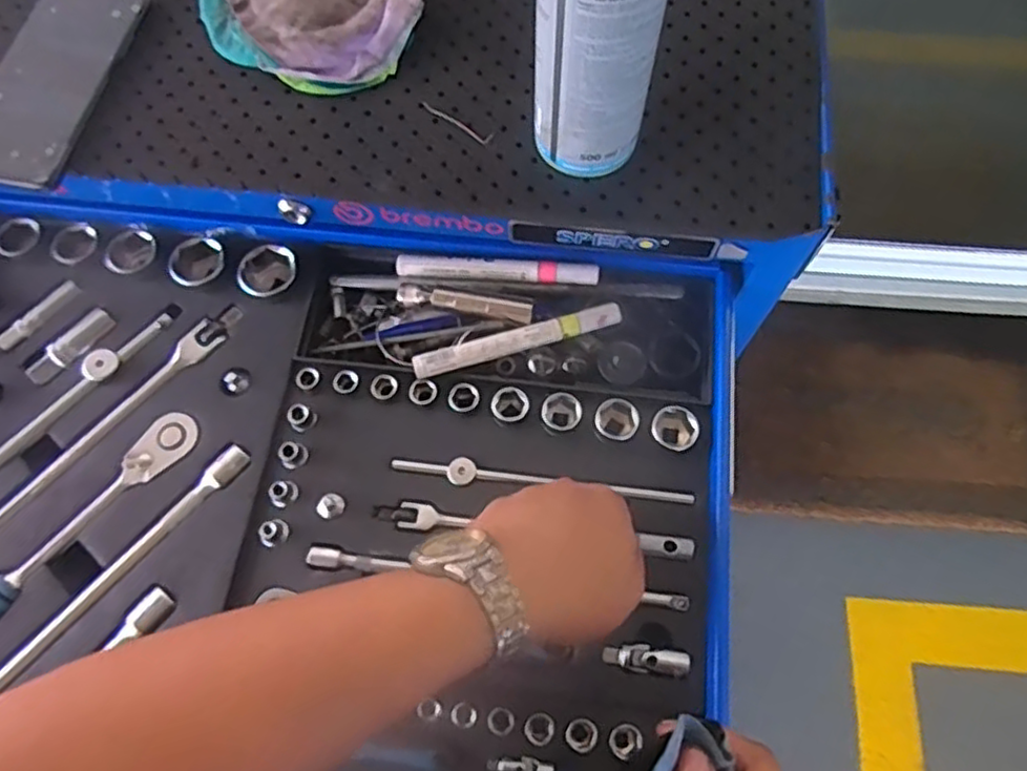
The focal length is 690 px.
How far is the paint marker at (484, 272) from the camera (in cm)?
48.7
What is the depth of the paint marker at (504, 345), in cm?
46.7
